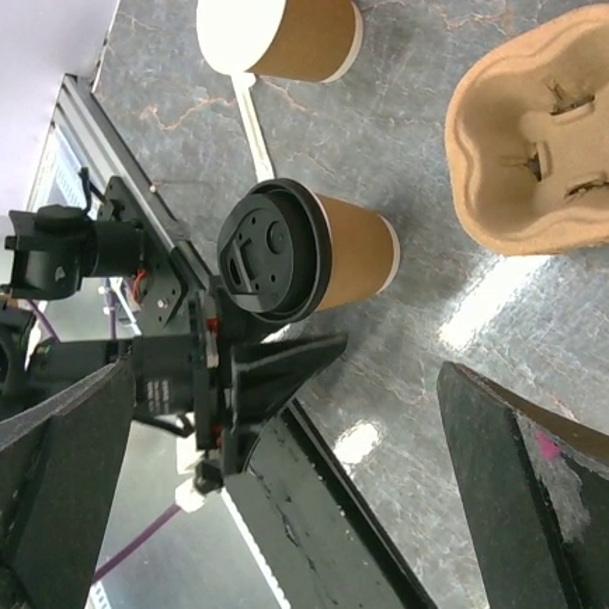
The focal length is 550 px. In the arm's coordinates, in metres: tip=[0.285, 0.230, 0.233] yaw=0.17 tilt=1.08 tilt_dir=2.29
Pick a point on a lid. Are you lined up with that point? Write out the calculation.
Lid: at (274, 247)
Going straight down, the gripper lands at: (560, 332)
Offset right in the picture ≈ -0.123 m
Offset up in the picture ≈ 0.050 m
Picture right, in the arm's axes = (cos(yaw), sin(yaw)) = (cos(0.17), sin(0.17)) = (0.986, 0.169)
Picture up, in the arm's axes = (-sin(yaw), cos(yaw)) = (-0.169, 0.986)
Move = offset right · picture right + offset up · picture up = -0.123 · (0.986, 0.169) + 0.050 · (-0.169, 0.986) = (-0.130, 0.029) m
New position = tip + move = (0.285, 0.230) + (-0.130, 0.029) = (0.155, 0.259) m
Distance to move = √((-0.130)² + 0.029²) = 0.133 m
Lined up (within 0.02 m)? 0.133 ≥ 0.02, so no
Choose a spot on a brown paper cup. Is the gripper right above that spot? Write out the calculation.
Brown paper cup: at (271, 18)
Going straight down, the gripper lands at: (560, 332)
Offset right in the picture ≈ -0.134 m
Offset up in the picture ≈ 0.189 m
Picture right, in the arm's axes = (cos(yaw), sin(yaw)) = (cos(0.17), sin(0.17)) = (0.986, 0.169)
Picture up, in the arm's axes = (-sin(yaw), cos(yaw)) = (-0.169, 0.986)
Move = offset right · picture right + offset up · picture up = -0.134 · (0.986, 0.169) + 0.189 · (-0.169, 0.986) = (-0.164, 0.164) m
New position = tip + move = (0.285, 0.230) + (-0.164, 0.164) = (0.121, 0.394) m
Distance to move = √((-0.164)² + 0.164²) = 0.232 m
Lined up (within 0.02 m)? 0.232 ≥ 0.02, so no
